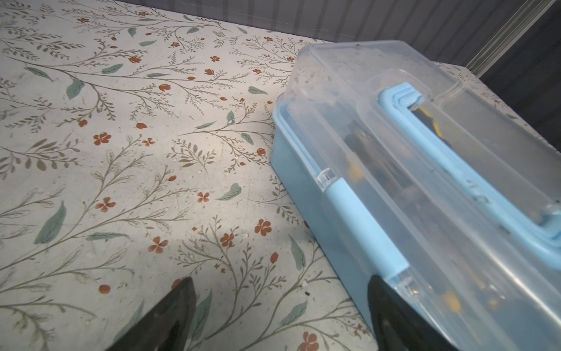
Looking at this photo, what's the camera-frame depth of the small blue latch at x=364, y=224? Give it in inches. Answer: ~4.3 in
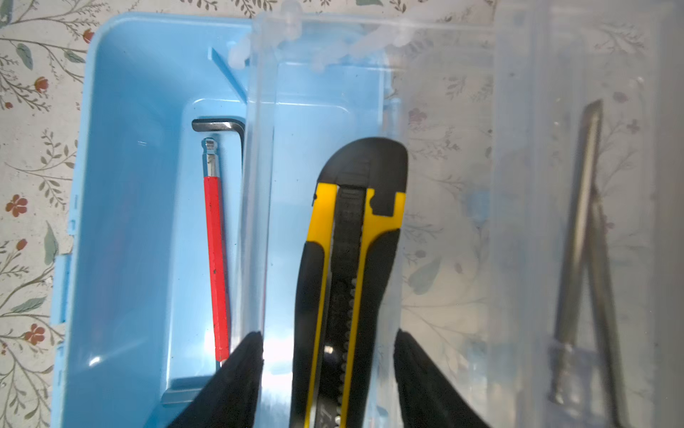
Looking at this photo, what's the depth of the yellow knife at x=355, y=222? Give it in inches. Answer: ~3.8 in
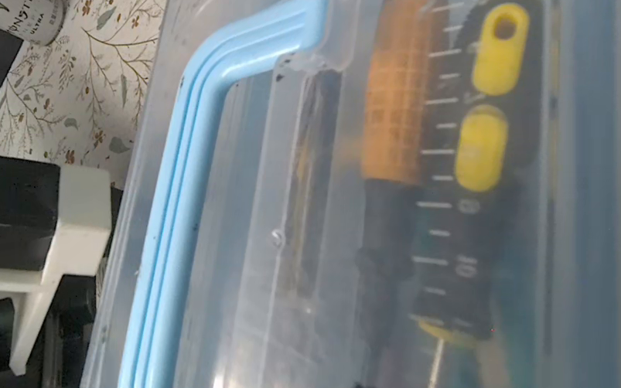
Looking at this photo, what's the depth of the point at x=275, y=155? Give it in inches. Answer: ~6.1 in
